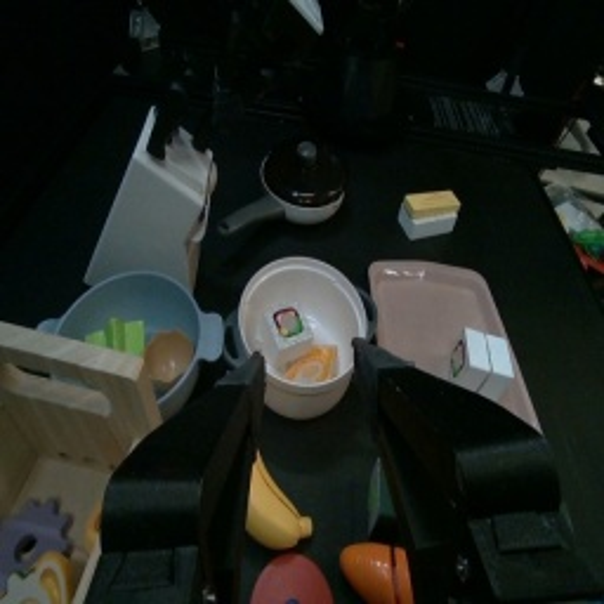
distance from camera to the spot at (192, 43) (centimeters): 82
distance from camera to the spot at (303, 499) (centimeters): 30
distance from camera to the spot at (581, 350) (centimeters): 44
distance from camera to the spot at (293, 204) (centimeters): 47
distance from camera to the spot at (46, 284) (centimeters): 41
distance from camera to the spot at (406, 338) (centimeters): 41
